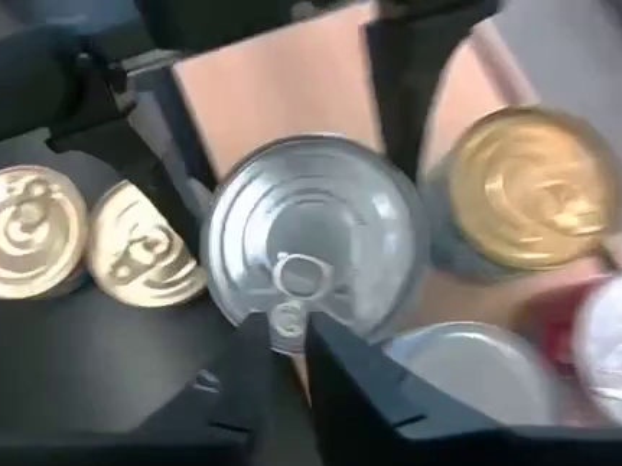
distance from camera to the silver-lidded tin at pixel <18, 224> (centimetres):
29.2
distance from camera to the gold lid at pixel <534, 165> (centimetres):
23.9
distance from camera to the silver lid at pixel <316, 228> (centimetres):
17.8
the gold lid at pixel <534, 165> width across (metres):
0.089
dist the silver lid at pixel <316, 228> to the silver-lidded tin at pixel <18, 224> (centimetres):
20.6
